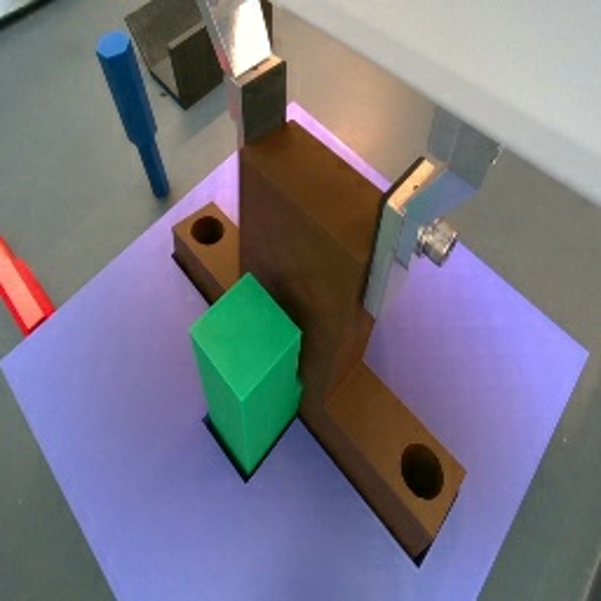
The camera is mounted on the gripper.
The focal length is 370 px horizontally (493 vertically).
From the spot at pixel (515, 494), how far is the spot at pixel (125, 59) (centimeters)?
Around 28.9 centimeters.
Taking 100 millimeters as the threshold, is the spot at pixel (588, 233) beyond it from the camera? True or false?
True.
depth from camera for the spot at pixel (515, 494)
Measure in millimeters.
Around 173 millimeters.
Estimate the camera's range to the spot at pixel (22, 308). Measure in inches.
Around 9.9 inches.
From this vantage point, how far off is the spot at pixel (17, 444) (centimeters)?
Around 23.5 centimeters.
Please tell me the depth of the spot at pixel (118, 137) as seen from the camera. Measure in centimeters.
Around 34.5 centimeters.
